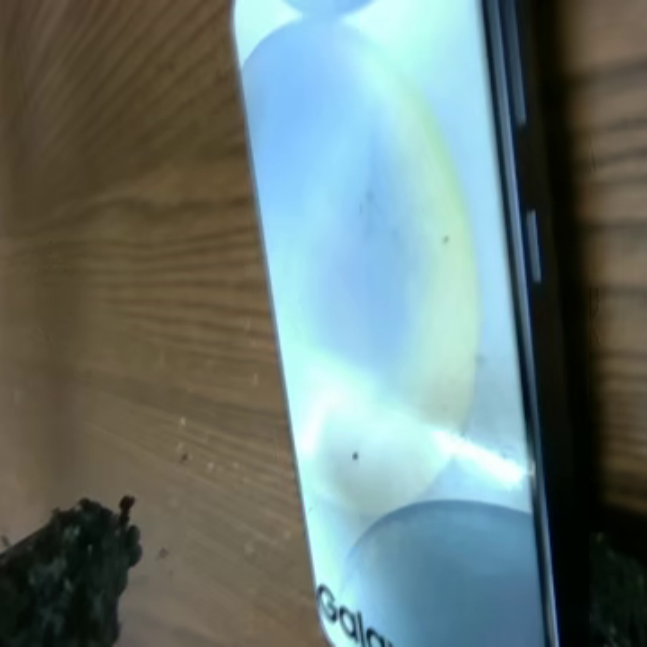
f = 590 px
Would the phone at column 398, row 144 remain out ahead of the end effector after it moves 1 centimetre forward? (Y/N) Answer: Y.
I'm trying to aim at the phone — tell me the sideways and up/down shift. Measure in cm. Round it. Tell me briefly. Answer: Approximately 1 centimetre right and 6 centimetres up.
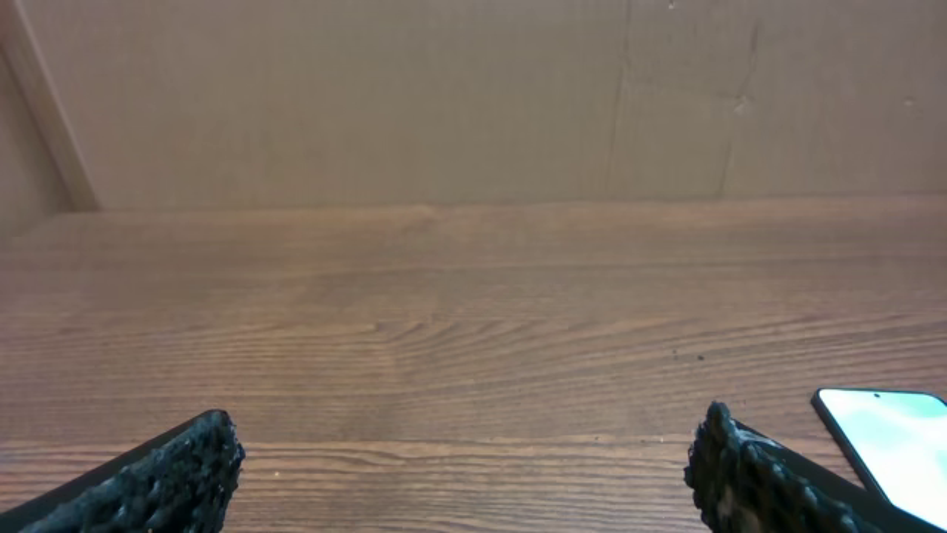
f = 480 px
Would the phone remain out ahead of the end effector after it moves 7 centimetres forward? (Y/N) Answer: Y.
